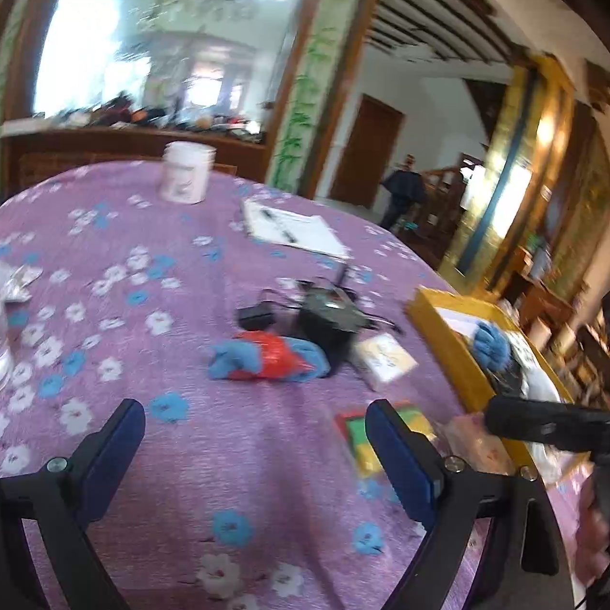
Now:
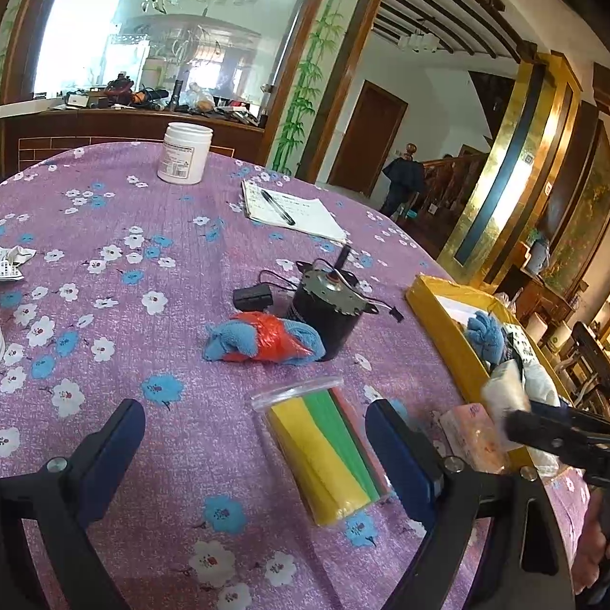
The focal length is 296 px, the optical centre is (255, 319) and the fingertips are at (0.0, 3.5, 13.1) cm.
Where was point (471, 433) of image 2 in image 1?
[473, 442]
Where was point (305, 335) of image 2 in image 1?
[307, 352]
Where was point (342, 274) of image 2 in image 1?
[343, 290]
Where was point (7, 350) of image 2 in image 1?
[16, 369]
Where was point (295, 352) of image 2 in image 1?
[299, 369]
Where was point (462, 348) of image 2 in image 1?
[464, 359]
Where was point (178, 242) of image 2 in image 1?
[181, 262]
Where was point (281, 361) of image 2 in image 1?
[285, 378]
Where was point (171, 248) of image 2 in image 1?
[174, 268]
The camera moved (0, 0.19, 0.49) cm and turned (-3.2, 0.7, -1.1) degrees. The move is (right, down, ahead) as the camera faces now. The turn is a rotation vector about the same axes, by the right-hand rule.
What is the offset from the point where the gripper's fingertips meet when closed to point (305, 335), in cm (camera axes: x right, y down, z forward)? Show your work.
In image 1: (307, 352)
Lens distortion: small
Without the rotation = (307, 352) rotated by (3.2, -0.7, 1.1) degrees = (303, 336)
Disparity in x = 303 − 305 = -2 px, too small to triangulate
Depth by eye ≈ 20.6 cm
Right of the camera = (x − centre x) × depth ÷ focal length = (305 − 255) × 20.6 ÷ 296 = 3.5 cm
Down from the camera = (y − centre y) × depth ÷ focal length = (335 − 319) × 20.6 ÷ 296 = 1.1 cm
From the fingertips = (right, down, depth) − fingertips = (3.5, 1.1, 20.6) − (0.0, 3.5, 13.1) = (3.5, -2.4, 7.5) cm
Between the fingers? no
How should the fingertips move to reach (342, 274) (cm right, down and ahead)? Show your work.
In image 1: (343, 290)
Lens distortion: small
Without the rotation = (343, 290) rotated by (3.2, -0.7, 1.1) degrees = (340, 275)
Disparity in x = 340 − 342 = -2 px, too small to triangulate
Depth by eye ≈ 24.4 cm
Right of the camera ≈ 7.5 cm
Down from the camera ≈ -3.8 cm
From the fingertips = (right, down, depth) − fingertips = (7.5, -3.8, 24.4) − (0.0, 3.5, 13.1) = (7.5, -7.3, 11.3) cm
Between the fingers? no
